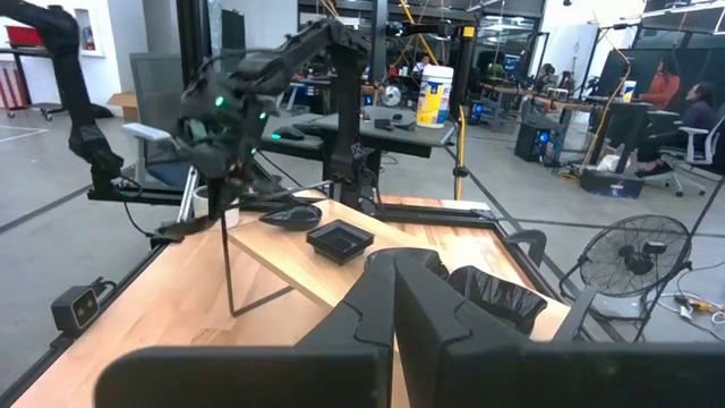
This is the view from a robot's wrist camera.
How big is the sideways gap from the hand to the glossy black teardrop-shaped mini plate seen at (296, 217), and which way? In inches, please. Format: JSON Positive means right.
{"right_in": -3.9}
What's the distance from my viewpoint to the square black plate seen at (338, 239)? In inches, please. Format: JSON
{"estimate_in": 18.1}
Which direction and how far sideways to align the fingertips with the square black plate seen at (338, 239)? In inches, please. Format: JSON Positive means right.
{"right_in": -1.5}
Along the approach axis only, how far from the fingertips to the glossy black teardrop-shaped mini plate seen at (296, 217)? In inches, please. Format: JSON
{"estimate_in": 14.7}
